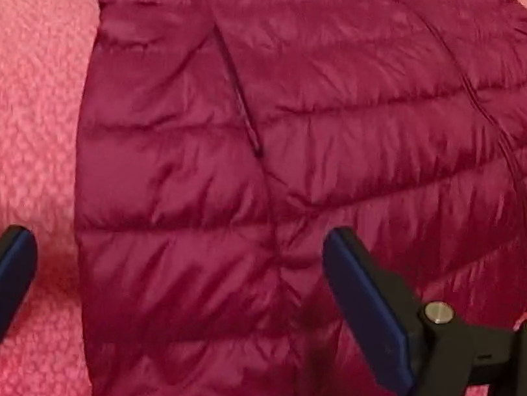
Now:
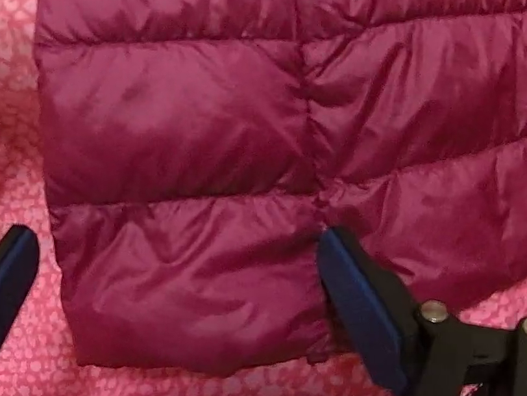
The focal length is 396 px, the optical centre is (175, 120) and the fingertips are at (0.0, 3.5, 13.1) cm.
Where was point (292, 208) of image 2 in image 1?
[267, 346]
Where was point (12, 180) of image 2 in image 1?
[36, 309]
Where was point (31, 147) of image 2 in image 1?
[55, 287]
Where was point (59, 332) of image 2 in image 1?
out of view
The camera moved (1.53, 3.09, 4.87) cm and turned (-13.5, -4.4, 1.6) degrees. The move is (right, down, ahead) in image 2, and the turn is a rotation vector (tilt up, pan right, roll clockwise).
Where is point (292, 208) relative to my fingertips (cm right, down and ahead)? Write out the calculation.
Match in image 1: (267, 346)
Lens distortion: too large to triangulate
Estimated depth ≈ 11.1 cm
Right of the camera ≈ 3.4 cm
Down from the camera ≈ 2.6 cm
From the fingertips = (right, down, depth) - fingertips = (3.4, 2.6, 11.1) - (0.0, 3.5, 13.1) = (3.4, -0.9, -2.0) cm
If I closed now, would that point be between the fingertips? maybe
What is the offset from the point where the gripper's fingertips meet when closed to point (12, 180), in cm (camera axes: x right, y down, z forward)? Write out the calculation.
Match in image 1: (36, 309)
Lens distortion: too large to triangulate
Estimated depth ≈ 17.1 cm
Right of the camera ≈ -7.5 cm
Down from the camera ≈ 2.8 cm
From the fingertips = (right, down, depth) - fingertips = (-7.5, 2.8, 17.1) - (0.0, 3.5, 13.1) = (-7.5, -0.7, 4.0) cm
If I closed now, would that point be between the fingertips? no
